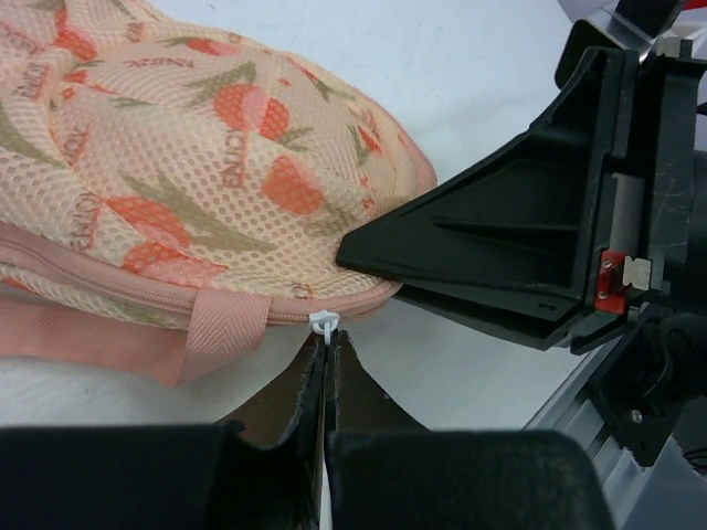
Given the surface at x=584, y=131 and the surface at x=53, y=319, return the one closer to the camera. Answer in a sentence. From the camera's viewpoint, the closer of the surface at x=584, y=131 and the surface at x=53, y=319 is the surface at x=584, y=131.
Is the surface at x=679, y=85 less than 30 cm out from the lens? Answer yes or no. Yes.
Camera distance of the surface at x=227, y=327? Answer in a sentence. From where the picture was taken, the surface at x=227, y=327 is about 12.3 cm away.
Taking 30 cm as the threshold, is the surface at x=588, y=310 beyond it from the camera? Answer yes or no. No.
